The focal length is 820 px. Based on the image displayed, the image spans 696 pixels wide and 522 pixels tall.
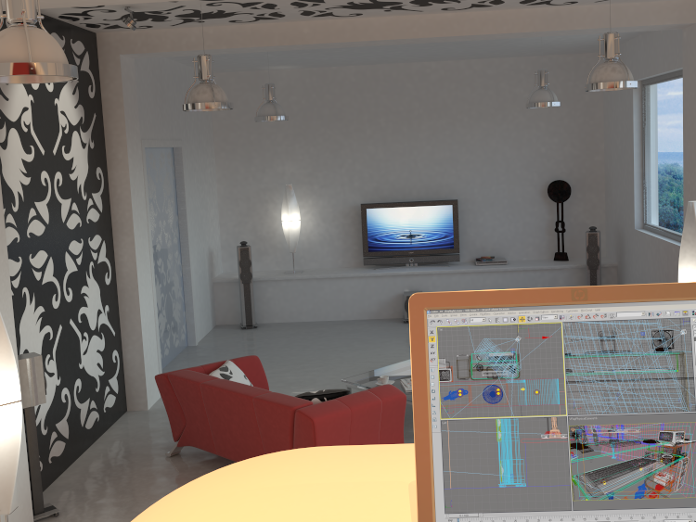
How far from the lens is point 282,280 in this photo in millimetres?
11359

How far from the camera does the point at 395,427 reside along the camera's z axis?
5.83 metres

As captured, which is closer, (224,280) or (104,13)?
(104,13)

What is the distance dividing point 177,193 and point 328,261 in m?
2.68

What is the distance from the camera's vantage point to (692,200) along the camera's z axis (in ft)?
24.2

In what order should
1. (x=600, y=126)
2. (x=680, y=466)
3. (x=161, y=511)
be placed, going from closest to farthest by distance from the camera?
(x=680, y=466), (x=161, y=511), (x=600, y=126)

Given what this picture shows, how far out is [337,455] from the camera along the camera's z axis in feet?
5.72

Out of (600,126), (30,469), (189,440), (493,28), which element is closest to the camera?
(30,469)

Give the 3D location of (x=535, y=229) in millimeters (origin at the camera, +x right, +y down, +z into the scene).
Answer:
(2669, -449, 11619)

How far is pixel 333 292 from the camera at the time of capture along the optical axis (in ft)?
37.2

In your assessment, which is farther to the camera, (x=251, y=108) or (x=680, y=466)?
(x=251, y=108)

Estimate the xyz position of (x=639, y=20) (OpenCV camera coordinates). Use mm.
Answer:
(2536, -2088, 7037)

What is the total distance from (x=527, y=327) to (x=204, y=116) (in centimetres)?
1060

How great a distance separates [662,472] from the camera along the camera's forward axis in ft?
3.56

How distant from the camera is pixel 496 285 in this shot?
36.6ft

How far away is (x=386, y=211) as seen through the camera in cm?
1149

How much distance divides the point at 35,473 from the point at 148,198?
403 cm

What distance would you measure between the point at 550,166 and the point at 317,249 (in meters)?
3.51

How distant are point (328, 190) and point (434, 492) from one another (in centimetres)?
1072

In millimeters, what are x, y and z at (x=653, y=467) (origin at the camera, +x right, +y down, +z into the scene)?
(404, 273, 1088)

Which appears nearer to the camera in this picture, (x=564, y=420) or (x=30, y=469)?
(x=564, y=420)

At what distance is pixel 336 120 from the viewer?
11.6 metres

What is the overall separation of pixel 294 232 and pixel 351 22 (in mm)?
4679
